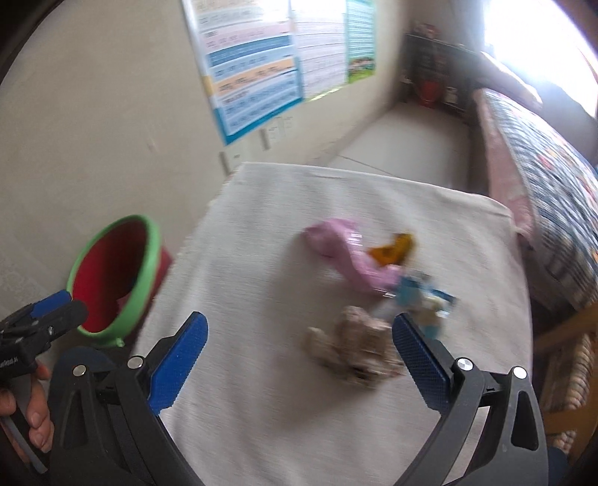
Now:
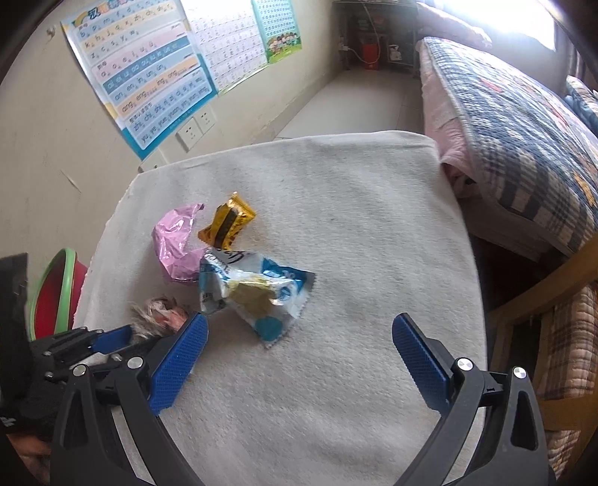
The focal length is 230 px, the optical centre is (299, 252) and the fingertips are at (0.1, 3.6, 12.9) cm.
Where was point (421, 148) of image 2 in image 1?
[504, 217]
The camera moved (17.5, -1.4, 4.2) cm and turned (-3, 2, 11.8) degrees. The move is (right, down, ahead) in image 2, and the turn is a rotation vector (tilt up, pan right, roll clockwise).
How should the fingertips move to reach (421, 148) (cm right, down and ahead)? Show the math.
Same point in image 1: (504, 217)
Lens distortion: too large to triangulate
Estimated depth ~ 25.1 cm
Right of the camera ~ 16.1 cm
Down from the camera ~ -13.7 cm
Offset = (right, down, depth) - fingertips = (16.1, -13.7, 25.1) - (0.1, 3.6, 12.9) = (16.0, -17.3, 12.2) cm
Is that point where the fingertips would close? no
